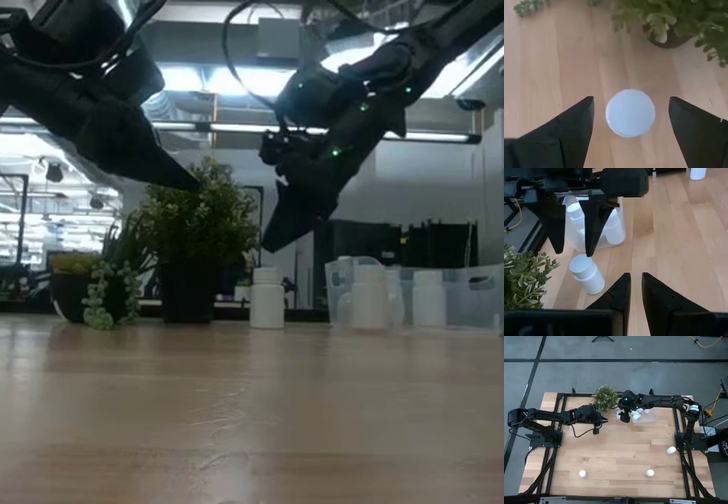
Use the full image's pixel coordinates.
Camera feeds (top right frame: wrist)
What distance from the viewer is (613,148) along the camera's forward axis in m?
0.190

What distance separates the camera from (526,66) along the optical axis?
20.8 centimetres

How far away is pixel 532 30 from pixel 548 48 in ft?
0.113

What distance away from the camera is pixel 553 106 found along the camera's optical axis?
198 mm

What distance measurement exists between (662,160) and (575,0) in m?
0.226

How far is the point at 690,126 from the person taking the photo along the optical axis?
0.266ft

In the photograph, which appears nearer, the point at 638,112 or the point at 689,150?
the point at 689,150

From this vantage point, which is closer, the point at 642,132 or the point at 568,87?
the point at 642,132

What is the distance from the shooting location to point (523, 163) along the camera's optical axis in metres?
0.040

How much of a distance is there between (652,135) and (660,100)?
1.59 inches

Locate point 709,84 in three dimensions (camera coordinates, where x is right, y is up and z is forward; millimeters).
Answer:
(113, 0, 210)

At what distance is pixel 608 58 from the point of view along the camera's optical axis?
214 mm

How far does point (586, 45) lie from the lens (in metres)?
0.217

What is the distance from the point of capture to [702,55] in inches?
8.61

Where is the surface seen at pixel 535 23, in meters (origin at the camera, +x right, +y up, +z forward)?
(-0.105, 0.078, 0.222)

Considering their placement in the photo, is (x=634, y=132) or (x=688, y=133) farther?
(x=634, y=132)

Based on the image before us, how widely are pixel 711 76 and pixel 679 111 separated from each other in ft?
0.494
